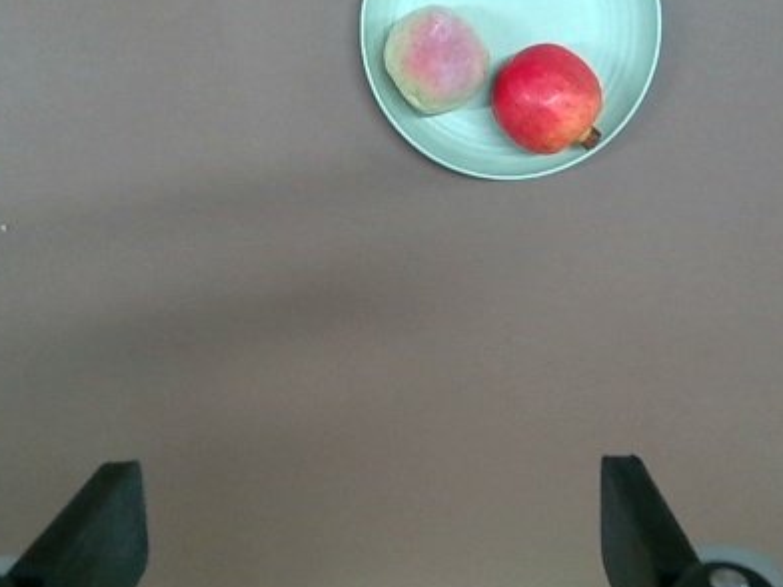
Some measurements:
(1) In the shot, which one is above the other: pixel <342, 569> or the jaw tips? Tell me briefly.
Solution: In the shot, the jaw tips are above pixel <342, 569>.
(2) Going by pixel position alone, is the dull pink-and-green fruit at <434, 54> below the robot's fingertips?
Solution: No.
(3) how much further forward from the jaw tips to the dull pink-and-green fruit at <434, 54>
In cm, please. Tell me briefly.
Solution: About 38.7 cm along the axis.
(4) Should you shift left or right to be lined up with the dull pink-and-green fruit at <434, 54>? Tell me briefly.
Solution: Right!
